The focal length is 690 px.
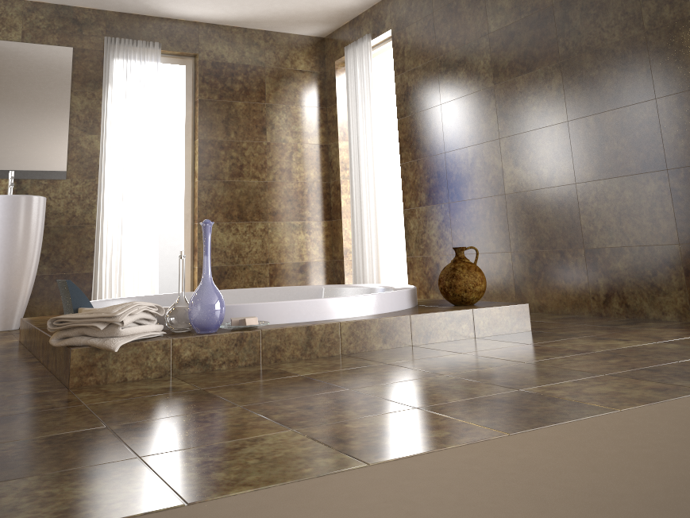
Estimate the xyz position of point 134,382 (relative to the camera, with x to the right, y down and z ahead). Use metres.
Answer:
(-0.70, 0.39, 2.44)

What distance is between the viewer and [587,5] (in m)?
3.66

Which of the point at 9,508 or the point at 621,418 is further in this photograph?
the point at 621,418

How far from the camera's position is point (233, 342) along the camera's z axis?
2.65 m

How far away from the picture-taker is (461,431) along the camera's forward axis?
1.58 meters

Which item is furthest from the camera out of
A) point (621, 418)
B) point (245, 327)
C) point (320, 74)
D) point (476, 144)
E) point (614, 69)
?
point (320, 74)

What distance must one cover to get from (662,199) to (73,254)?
13.6ft

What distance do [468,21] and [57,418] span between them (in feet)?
12.1

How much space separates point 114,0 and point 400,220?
312cm

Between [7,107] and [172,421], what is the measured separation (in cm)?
424

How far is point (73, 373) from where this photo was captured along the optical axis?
2.39 meters

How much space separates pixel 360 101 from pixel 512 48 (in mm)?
1886

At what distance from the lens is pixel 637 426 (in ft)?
5.09

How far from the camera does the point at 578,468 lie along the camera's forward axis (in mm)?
1293

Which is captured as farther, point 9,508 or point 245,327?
point 245,327

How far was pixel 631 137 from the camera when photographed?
138 inches

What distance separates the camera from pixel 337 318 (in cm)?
300

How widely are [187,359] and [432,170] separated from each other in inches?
115

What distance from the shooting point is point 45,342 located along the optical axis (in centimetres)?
299

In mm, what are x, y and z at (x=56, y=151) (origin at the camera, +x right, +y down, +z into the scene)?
(-2248, -823, 5318)

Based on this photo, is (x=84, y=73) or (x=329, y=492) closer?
(x=329, y=492)

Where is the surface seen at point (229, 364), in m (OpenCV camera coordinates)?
(-0.42, 0.36, 2.65)

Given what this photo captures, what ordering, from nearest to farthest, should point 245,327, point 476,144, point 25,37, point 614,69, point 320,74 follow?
point 245,327 → point 614,69 → point 476,144 → point 25,37 → point 320,74
